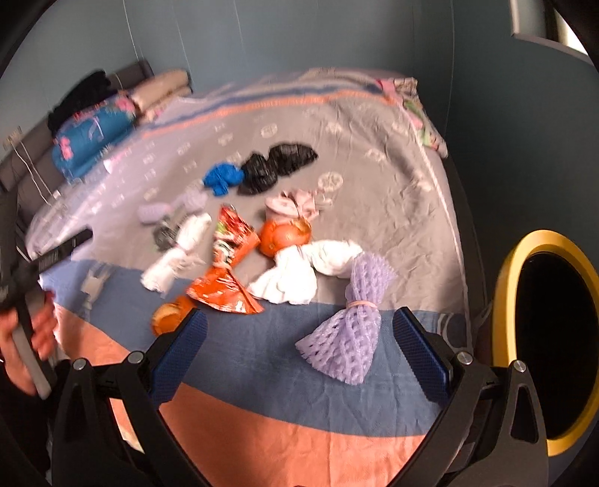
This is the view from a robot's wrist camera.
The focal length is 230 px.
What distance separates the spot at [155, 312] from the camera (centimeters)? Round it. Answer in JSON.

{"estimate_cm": 24}

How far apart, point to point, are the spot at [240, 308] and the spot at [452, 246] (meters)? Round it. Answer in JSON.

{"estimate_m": 0.28}

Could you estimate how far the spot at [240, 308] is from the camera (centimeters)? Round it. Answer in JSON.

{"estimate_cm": 24}

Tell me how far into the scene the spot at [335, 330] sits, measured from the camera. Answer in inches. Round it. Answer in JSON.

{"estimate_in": 8}

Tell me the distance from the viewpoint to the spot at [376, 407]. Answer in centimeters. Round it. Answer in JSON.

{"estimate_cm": 16}

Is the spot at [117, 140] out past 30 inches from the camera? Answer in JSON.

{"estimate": true}

